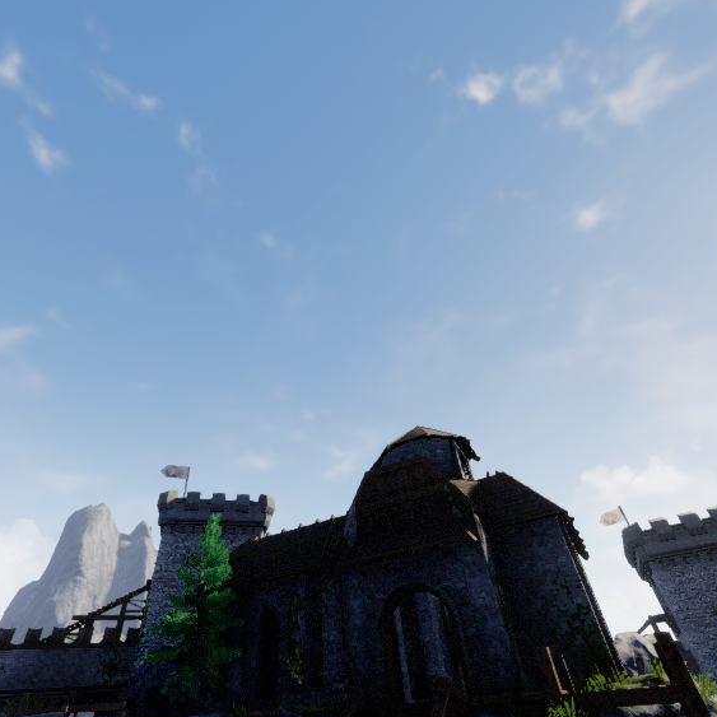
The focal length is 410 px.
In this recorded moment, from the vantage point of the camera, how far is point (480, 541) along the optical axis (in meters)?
16.1

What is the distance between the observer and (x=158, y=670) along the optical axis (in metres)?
18.7

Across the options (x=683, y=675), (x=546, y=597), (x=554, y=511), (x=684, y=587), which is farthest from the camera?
(x=684, y=587)

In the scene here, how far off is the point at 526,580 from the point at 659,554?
33.6 m

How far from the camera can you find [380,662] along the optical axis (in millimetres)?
15143

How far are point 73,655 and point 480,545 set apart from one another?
3771cm

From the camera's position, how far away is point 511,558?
18012mm

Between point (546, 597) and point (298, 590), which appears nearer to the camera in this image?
point (546, 597)

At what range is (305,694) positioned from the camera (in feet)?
60.6

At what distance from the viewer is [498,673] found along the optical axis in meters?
13.6

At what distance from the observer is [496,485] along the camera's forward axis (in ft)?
69.2

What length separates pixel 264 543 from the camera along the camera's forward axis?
25927 millimetres

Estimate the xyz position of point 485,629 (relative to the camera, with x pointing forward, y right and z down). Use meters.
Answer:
(14.43, 4.48, 9.81)

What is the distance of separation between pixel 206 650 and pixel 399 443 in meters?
14.1

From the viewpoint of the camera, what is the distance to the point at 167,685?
1812 cm

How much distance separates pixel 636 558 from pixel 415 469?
41376mm

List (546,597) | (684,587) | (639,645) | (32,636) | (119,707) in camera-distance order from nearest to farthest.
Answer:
1. (546,597)
2. (639,645)
3. (119,707)
4. (32,636)
5. (684,587)

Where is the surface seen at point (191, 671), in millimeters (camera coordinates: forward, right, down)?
(18307, -7787, 14828)

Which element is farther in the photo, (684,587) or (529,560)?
(684,587)

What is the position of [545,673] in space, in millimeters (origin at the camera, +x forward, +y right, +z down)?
(11096, 5049, 8682)

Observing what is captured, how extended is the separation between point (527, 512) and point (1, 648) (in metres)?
43.1

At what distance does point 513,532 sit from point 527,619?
332 centimetres

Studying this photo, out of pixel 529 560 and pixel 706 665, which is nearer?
pixel 529 560
